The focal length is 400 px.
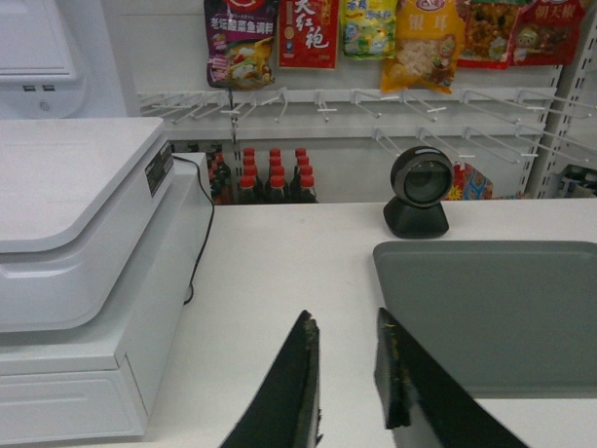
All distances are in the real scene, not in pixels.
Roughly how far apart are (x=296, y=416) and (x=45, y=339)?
0.286 metres

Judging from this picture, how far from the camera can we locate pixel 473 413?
0.214ft

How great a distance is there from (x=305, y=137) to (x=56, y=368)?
0.918 m

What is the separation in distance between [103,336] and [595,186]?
49.47 inches

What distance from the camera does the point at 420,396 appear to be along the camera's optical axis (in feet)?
0.234

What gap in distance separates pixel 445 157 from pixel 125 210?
44.2cm

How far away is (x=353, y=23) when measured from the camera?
942 mm

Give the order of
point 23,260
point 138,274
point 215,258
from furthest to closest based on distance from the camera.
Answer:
point 215,258 → point 138,274 → point 23,260

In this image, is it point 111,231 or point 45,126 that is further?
point 45,126

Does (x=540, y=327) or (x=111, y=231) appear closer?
(x=111, y=231)

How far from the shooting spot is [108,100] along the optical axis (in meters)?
0.546

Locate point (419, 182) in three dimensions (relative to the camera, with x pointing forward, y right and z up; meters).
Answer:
(0.590, 0.182, 0.063)

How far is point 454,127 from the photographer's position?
3.638 ft

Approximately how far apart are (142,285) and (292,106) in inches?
32.58

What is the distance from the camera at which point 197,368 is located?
0.396m

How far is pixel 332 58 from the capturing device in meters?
0.978

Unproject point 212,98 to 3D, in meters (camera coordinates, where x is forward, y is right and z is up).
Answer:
(1.031, -0.222, 0.326)

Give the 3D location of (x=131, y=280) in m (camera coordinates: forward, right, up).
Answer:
(0.341, -0.144, -0.049)

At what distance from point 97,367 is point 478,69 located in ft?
3.641

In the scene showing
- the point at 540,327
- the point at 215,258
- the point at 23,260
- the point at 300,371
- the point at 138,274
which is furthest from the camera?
the point at 215,258

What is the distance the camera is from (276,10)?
3.013ft

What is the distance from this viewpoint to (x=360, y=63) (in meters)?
1.023

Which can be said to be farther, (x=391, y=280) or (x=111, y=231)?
(x=391, y=280)
